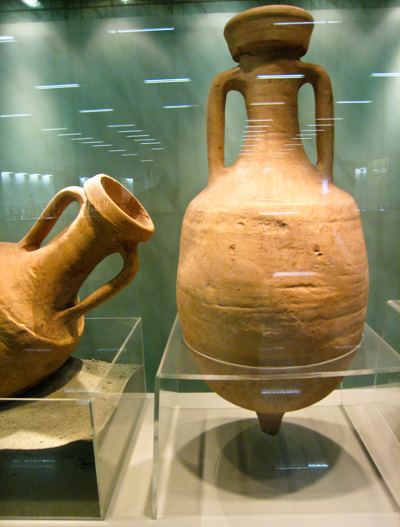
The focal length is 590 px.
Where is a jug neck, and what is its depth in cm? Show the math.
Pixel: (272, 104)
Endpoints: (271, 47), (276, 159)
Size in the image = √((276 - 271)² + (159 - 47)²) = 112 px
Actual size ≈ 19.7 cm
Distance from the camera = focal length · actual size / size in the image = 590 · 19.7 / 112 = 103.8 cm
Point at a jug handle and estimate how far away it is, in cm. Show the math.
Pixel: (322, 117)
Endpoints: (317, 65), (330, 180)
Size in the image = √((330 - 317)² + (180 - 65)²) = 116 px
Actual size ≈ 20.6 cm
Distance from the camera = focal length · actual size / size in the image = 590 · 20.6 / 116 = 104.8 cm
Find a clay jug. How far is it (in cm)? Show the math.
Pixel: (272, 233)
Endpoints: (272, 8), (275, 432)
Size in the image = √((275 - 272)² + (432 - 8)²) = 424 px
Actual size ≈ 70.9 cm
Distance from the camera = focal length · actual size / size in the image = 590 · 70.9 / 424 = 98.7 cm
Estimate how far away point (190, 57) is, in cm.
125.4
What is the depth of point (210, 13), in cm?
117.1
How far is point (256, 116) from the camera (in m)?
1.060
